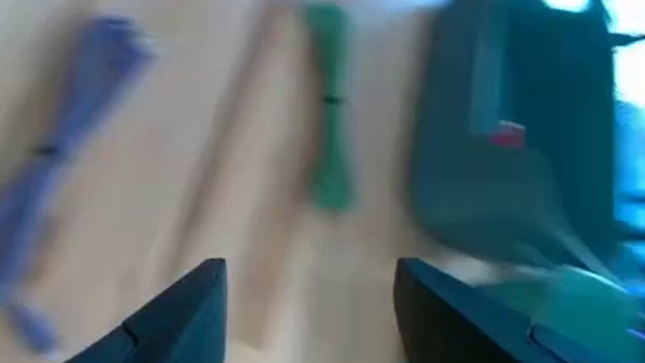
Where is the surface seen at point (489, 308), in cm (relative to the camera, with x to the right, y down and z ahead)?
(2.6, 2.0, 8.4)

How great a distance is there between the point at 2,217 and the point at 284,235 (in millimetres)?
171

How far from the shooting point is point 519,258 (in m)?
0.413

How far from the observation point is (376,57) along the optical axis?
435 mm

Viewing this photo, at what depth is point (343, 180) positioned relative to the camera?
37.2cm

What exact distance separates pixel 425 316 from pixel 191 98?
23.4 cm

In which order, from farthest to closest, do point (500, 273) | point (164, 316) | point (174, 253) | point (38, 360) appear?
point (500, 273) → point (174, 253) → point (38, 360) → point (164, 316)

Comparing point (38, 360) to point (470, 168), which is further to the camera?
point (470, 168)

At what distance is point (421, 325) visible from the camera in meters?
0.093

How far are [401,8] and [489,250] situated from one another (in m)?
0.225

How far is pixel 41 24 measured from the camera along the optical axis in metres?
0.234

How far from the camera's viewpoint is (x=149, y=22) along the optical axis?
0.278 m

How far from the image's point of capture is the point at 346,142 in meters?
0.385

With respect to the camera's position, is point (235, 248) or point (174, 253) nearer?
point (174, 253)

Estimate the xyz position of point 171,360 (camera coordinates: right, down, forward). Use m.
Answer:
(-0.019, 0.023, 0.062)

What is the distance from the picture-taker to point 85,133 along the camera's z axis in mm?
239

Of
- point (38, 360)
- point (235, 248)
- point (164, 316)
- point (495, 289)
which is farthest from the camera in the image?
point (495, 289)

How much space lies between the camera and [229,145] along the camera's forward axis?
12.17 inches

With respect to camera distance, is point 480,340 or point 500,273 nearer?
point 480,340

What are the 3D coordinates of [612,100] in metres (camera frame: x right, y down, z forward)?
(0.280, -0.079, 0.528)

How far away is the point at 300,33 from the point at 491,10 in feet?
0.566

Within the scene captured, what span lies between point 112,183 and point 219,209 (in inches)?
2.67

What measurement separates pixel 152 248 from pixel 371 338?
0.640 ft
